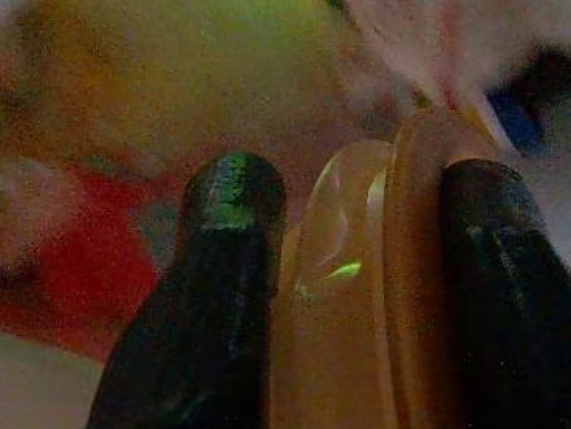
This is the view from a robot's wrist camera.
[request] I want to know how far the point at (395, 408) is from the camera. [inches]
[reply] 2.6in
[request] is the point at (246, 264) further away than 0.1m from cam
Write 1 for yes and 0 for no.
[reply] 0
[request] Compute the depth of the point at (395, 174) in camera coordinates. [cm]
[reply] 8.5cm
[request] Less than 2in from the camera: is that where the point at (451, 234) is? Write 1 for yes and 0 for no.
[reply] 0
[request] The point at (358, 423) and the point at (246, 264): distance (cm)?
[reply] 2.1cm
